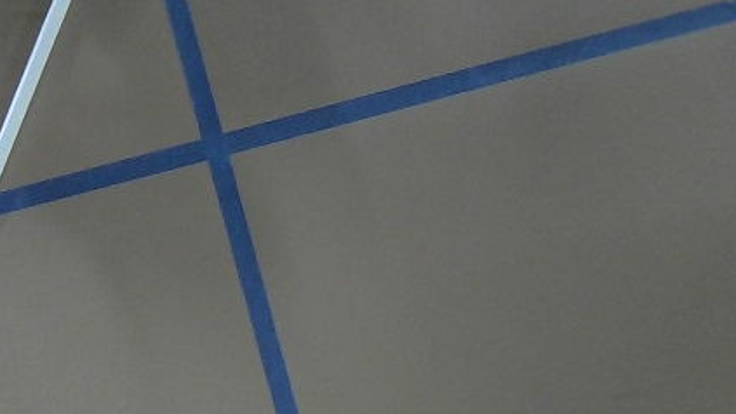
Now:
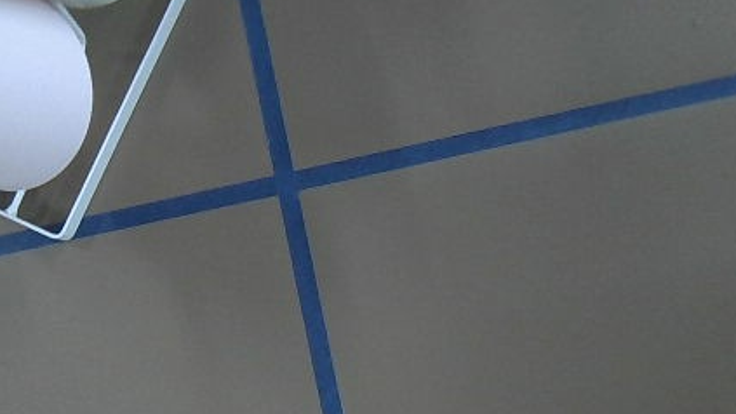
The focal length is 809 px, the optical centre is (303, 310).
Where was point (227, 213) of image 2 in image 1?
[151, 183]
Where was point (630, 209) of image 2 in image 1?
[588, 160]
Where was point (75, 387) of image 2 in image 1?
out of view
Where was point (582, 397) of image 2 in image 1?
[543, 365]
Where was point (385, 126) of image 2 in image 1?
[319, 79]
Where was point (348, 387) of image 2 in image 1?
[293, 366]
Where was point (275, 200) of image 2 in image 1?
[205, 166]
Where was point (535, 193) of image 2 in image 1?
[485, 147]
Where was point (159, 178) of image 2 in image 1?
[74, 148]
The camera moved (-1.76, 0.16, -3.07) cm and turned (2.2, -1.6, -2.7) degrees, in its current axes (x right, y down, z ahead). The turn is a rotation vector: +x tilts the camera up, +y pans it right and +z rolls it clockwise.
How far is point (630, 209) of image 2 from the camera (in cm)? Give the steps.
In image 1: (588, 160)
Lens distortion: small
Without the rotation = (588, 160) rotated by (-2.2, 1.6, 2.7) degrees = (618, 205)
Disparity in x = 618 − 630 = -12 px
Pixels from centre = 618 − 303 = 315 px
Depth = (focal length × move right − pixels from centre × move ahead) ÷ disparity = (809 × (-1.76) − 315 × (-3.07)) ÷ (-12) = (-1423.84 − (-967.05)) ÷ (-12) = -456.79 ÷ (-12) = 38.1 cm
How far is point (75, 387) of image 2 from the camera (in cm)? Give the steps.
In image 1: out of view, so can't triangulate
Estimated depth ≈ 39.7 cm
